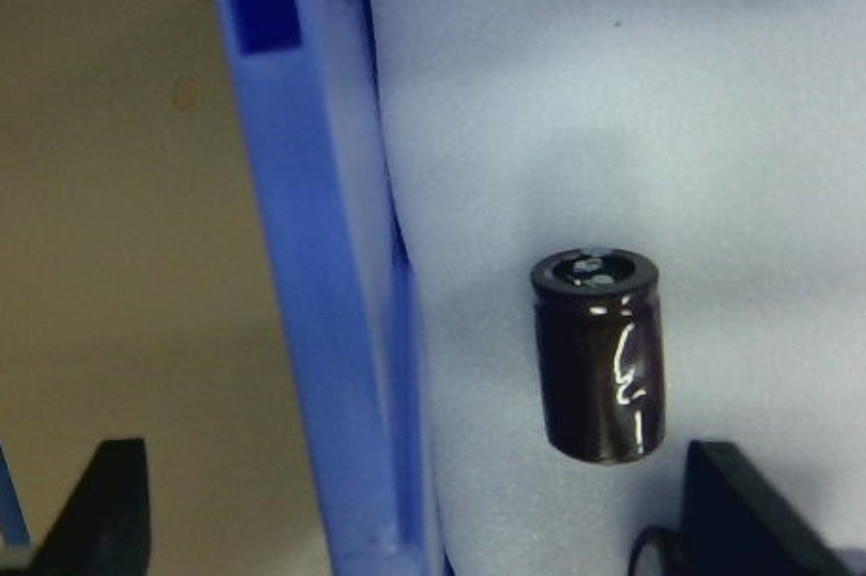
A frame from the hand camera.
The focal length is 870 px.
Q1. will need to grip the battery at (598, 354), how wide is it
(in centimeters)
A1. 2.7 cm

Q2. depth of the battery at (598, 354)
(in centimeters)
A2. 19.7 cm

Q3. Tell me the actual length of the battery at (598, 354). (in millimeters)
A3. 50 mm

